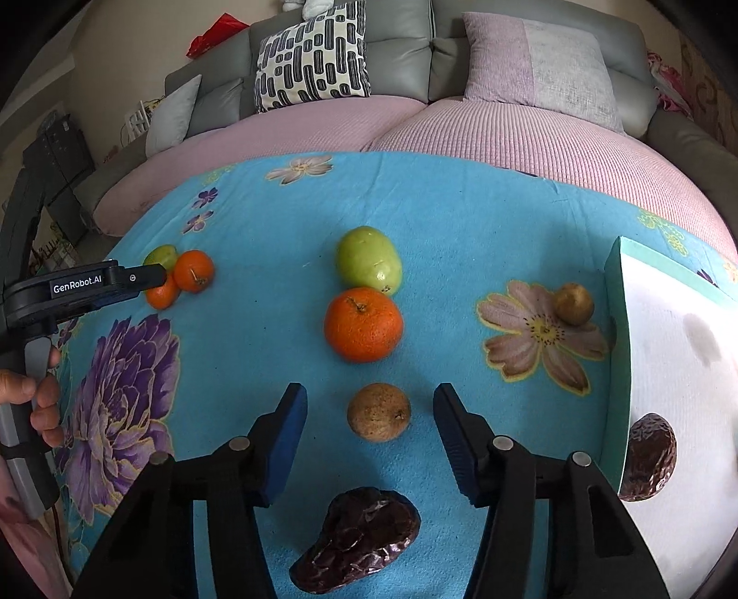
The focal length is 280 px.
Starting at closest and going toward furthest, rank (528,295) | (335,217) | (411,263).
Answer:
(528,295), (411,263), (335,217)

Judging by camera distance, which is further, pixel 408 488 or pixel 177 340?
pixel 177 340

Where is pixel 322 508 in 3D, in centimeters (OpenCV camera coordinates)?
(-2.0, 8.4, 10.2)

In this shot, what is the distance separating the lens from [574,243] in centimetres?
17.4

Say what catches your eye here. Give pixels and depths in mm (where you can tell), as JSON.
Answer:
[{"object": "green fruit", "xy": [368, 261], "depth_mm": 153}, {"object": "dark wrinkled fruit", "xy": [358, 537], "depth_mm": 69}, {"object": "small brown round fruit", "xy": [379, 411], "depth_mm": 108}, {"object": "orange", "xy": [363, 324], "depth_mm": 130}, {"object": "teal-rimmed white tray", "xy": [618, 369]}]

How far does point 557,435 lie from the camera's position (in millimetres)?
104

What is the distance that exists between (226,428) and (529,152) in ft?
1.415

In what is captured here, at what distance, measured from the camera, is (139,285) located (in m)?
0.160

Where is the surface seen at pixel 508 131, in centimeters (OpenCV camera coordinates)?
(21.6, -28.5, 32.4)

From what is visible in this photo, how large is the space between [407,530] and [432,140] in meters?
0.429

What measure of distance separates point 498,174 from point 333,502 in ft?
0.990

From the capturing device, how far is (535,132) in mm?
314

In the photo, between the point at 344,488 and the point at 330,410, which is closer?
the point at 344,488

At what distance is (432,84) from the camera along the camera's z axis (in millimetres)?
631

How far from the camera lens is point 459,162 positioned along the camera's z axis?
262 millimetres

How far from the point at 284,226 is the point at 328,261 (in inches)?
2.86

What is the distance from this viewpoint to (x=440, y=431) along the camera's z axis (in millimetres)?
106

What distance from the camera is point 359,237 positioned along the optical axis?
0.160m
